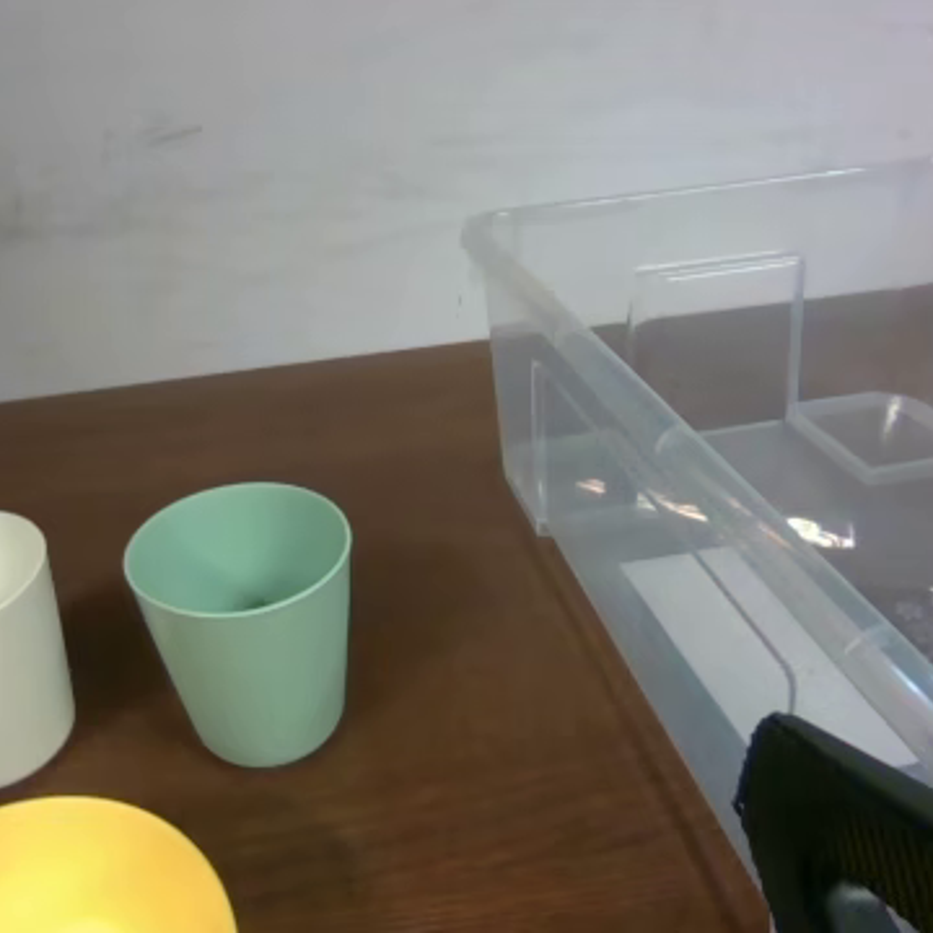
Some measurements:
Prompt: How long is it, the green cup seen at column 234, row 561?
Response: Estimated 101 millimetres.

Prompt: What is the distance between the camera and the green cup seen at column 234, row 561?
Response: 333 millimetres, roughly.

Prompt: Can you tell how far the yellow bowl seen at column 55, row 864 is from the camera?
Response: Its depth is about 251 millimetres.

